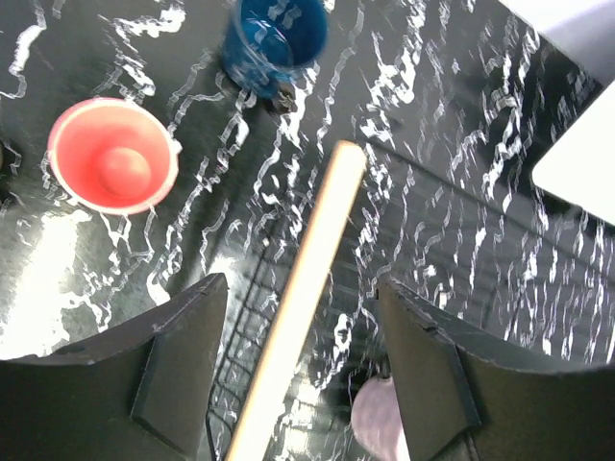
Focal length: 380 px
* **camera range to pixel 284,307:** 22 cm
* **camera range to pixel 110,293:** 35 cm
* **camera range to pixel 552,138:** 60 cm
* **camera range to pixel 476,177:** 54 cm
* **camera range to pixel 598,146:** 52 cm
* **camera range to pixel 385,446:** 37 cm
